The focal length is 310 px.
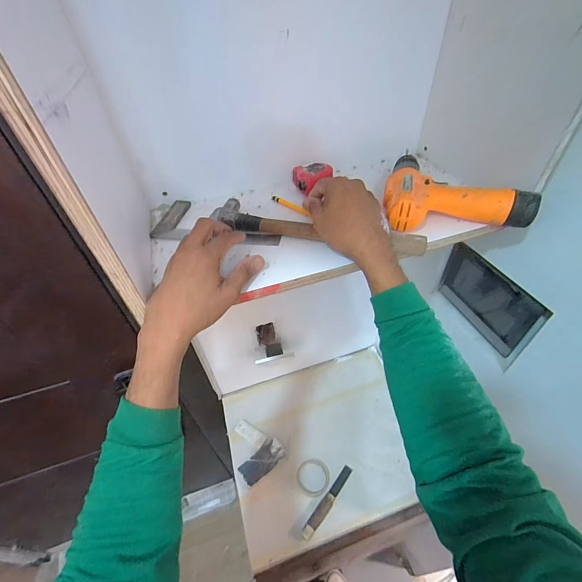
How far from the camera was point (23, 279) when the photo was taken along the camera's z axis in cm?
58.5

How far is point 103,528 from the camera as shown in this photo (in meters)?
0.297

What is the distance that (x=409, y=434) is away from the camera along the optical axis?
1.123ft

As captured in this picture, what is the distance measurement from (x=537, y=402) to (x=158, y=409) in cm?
66.4

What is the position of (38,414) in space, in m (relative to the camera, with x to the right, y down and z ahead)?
(-0.845, 0.414, 1.033)

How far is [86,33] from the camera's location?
384 mm

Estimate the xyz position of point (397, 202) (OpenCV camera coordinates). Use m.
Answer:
(0.150, -0.125, 0.436)

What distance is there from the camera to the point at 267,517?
82.8 cm

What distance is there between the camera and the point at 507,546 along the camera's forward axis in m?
0.236

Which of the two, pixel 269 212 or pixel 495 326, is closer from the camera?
pixel 269 212

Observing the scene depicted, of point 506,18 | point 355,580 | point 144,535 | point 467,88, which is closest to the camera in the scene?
point 144,535

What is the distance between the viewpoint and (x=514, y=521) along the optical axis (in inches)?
9.62

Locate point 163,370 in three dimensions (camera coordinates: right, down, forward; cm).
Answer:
(-13.2, 8.1, 31.9)

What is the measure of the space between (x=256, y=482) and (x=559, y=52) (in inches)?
41.50

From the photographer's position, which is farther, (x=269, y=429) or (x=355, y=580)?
(x=355, y=580)

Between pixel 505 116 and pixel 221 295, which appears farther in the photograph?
pixel 505 116

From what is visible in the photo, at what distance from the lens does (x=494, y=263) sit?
0.573m

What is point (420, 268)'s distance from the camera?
73.3 cm

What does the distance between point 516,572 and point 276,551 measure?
74.3cm

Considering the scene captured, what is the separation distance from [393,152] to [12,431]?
139.9cm

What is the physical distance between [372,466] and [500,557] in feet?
2.348

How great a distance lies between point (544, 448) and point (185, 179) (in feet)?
2.791

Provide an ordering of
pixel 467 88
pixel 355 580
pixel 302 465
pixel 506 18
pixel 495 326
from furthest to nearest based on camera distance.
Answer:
pixel 355 580 > pixel 302 465 > pixel 495 326 > pixel 467 88 > pixel 506 18
